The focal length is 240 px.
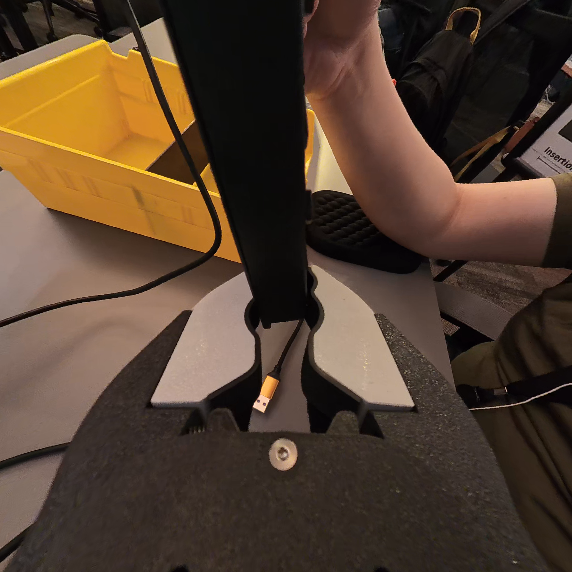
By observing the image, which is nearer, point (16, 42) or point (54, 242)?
point (54, 242)

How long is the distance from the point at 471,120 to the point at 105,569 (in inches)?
46.87

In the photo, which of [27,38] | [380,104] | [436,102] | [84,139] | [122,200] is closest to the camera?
[380,104]

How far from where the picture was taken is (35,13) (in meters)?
1.958

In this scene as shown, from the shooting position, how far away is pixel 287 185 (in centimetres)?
6.1

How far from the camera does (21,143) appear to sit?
19.7 cm

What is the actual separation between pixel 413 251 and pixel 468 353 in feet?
0.679

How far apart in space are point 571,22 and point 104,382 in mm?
1170

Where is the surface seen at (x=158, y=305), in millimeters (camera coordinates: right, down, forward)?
(-131, 20, 247)

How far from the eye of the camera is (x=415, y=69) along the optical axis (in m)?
0.830

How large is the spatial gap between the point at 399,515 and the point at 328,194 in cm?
37.6

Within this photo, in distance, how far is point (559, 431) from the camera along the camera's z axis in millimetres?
254

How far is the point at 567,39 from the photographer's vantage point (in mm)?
602

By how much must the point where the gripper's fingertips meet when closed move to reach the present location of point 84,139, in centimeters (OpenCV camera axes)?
(-25.3, -17.5, 15.7)

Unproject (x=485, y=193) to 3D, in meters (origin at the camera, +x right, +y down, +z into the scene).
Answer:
(0.241, -0.112, 0.290)

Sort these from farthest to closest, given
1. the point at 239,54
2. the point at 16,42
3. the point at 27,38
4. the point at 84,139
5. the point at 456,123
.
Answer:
the point at 16,42, the point at 27,38, the point at 456,123, the point at 84,139, the point at 239,54

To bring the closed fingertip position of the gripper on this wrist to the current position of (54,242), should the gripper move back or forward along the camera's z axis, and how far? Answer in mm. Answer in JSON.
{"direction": "forward", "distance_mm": 114}

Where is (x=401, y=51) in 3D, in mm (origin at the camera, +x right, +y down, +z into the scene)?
(720, -1464, 1496)

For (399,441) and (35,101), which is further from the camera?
(35,101)

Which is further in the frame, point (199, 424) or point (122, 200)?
point (122, 200)

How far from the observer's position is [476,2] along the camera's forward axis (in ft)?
2.328

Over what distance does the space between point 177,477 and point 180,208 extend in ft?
0.739

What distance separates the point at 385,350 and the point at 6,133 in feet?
1.021

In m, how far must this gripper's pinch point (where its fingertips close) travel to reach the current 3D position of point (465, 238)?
0.283

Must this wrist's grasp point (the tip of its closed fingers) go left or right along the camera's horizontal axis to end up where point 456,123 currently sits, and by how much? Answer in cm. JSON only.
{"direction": "right", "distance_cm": 60.1}

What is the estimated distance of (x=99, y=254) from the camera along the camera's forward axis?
0.261m

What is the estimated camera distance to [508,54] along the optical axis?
68.3cm
